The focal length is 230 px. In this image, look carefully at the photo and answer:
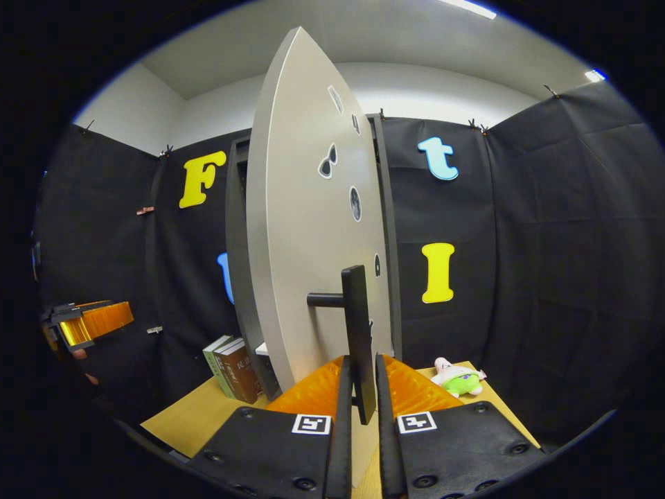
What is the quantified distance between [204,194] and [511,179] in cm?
142.5

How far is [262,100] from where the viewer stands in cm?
10.9

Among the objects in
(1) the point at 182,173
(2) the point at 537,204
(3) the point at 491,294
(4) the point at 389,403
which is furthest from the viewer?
(3) the point at 491,294

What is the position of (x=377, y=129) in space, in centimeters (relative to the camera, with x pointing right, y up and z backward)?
(9.3, 30.6, -42.2)

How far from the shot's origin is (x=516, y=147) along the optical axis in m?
0.688

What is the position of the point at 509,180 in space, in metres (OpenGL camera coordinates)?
(0.861, 0.404, -0.793)

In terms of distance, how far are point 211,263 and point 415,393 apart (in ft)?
2.993

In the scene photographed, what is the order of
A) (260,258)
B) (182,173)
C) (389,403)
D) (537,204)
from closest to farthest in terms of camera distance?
(389,403) < (260,258) < (537,204) < (182,173)

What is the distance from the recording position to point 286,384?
0.332 ft

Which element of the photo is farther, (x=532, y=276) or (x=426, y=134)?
(x=426, y=134)

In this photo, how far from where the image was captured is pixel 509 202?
0.816 metres

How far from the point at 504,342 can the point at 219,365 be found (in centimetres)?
130.1

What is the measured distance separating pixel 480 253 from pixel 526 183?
0.473 m

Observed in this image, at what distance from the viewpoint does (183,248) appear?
31.39 inches

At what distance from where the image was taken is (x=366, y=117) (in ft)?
1.342

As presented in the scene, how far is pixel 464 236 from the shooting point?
0.941m

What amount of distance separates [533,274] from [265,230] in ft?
3.583

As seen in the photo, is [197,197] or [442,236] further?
[442,236]

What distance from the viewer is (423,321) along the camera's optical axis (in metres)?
0.978

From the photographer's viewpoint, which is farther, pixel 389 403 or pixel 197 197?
pixel 197 197

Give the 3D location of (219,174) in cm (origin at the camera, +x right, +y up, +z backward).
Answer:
(-49.0, 35.6, -81.1)

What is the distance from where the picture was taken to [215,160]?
32.11 inches

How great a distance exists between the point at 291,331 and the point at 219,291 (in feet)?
2.789
